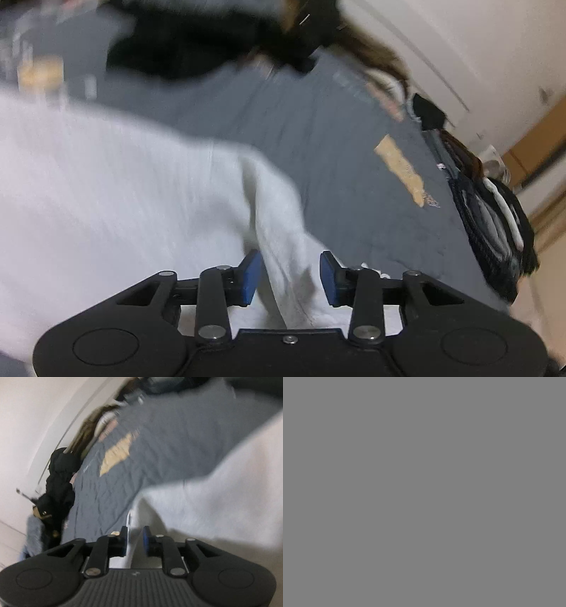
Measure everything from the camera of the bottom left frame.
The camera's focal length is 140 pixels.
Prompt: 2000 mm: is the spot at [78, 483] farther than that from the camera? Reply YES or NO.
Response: NO

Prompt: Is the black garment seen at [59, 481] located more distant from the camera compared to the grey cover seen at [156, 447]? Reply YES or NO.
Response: YES

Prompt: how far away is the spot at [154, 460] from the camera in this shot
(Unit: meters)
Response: 0.330 m

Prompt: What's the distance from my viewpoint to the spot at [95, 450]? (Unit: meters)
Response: 0.945 m

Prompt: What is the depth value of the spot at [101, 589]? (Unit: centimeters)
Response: 4.7 cm

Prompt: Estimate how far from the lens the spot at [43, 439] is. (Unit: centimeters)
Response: 126.2 cm

